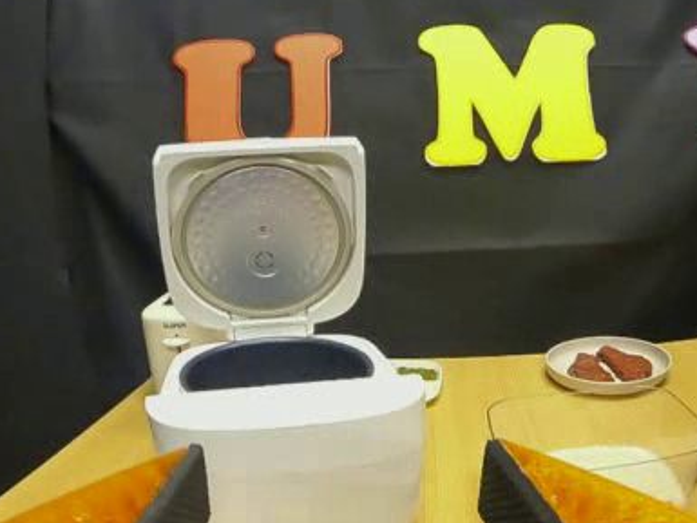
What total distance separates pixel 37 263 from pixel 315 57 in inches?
26.52

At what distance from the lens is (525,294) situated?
1013mm

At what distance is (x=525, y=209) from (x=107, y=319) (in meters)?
0.83

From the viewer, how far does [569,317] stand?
3.323ft

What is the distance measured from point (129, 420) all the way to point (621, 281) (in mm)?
866

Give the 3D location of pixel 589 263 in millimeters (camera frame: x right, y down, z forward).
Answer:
(436, 11, 987)

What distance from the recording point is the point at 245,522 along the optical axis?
40.9 centimetres

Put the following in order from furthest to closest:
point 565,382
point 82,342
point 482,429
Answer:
point 82,342, point 565,382, point 482,429

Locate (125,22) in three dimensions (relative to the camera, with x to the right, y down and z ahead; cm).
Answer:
(-43.4, -51.0, 96.2)

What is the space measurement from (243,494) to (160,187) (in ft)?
1.17

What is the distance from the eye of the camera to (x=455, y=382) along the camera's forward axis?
32.83 inches

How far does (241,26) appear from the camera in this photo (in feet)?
3.19

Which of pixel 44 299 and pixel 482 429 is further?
pixel 44 299

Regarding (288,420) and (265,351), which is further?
(265,351)

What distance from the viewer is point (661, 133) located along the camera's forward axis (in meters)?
0.90

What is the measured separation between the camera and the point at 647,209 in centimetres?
93.6

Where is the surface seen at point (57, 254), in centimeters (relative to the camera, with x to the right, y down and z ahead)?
(-55.6, -0.4, 100.6)

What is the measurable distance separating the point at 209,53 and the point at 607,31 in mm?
738

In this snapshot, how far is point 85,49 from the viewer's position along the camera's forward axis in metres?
0.96

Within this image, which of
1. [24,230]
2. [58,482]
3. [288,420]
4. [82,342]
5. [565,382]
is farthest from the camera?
[82,342]

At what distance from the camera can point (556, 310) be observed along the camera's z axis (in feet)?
3.32

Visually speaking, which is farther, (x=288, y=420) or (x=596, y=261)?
(x=596, y=261)

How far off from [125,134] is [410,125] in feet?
1.73
